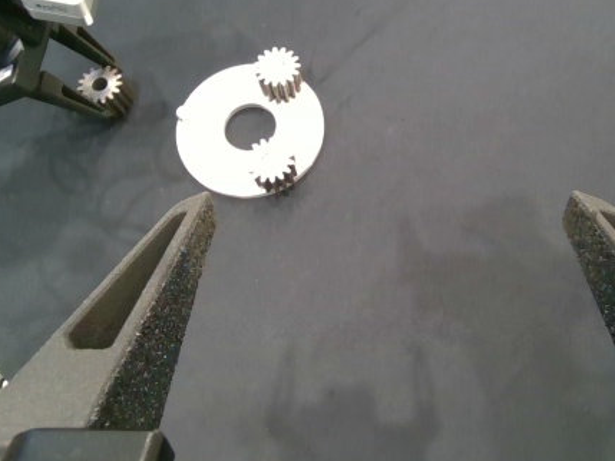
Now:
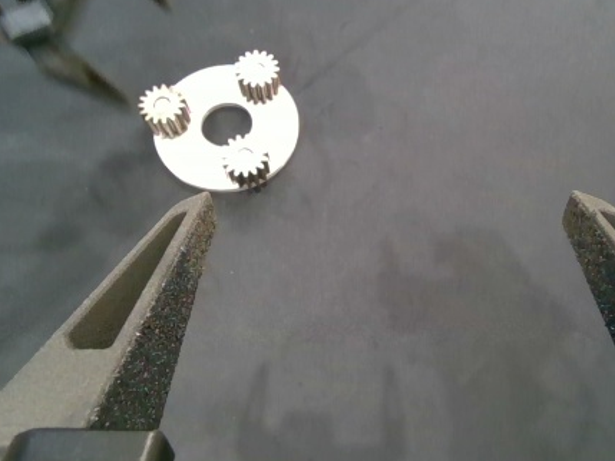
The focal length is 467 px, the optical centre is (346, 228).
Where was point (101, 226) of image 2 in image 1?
[124, 238]
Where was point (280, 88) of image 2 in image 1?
[302, 85]
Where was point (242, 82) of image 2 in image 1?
[264, 82]
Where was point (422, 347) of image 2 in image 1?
[456, 349]
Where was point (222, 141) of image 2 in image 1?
[247, 145]
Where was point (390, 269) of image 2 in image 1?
[420, 269]
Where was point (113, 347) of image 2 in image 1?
on the gripper
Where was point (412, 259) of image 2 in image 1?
[442, 258]
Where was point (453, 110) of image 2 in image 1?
[480, 96]
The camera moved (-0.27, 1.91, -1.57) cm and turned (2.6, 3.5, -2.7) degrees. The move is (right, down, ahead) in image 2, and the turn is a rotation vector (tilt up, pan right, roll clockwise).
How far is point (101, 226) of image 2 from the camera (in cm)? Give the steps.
In image 1: (124, 238)
Lens distortion: small
Corrected for the turn = (124, 238) rotated by (-2.6, -3.5, 2.7) degrees = (87, 248)
Parallax in y = 248 − 226 = 22 px
Pixels from centre = 248 − 228 = 20 px
Depth = (focal length × move down − pixels from centre × move ahead) ÷ parallax = (467 × 1.91 − 20 × (-1.57)) ÷ 22 = (891.97 − (-31.4)) ÷ 22 = 923.37 ÷ 22 = 42.0 cm
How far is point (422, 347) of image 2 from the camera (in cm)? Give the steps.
In image 1: (456, 349)
Lens distortion: small
Corrected for the turn = (456, 349) rotated by (-2.6, -3.5, 2.7) degrees = (421, 375)
Parallax in y = 375 − 347 = 28 px
Pixels from centre = 375 − 228 = 147 px
Depth = (focal length × move down − pixels from centre × move ahead) ÷ parallax = (467 × 1.91 − 147 × (-1.57)) ÷ 28 = (891.97 − (-230.79)) ÷ 28 = 1122.76 ÷ 28 = 40.1 cm
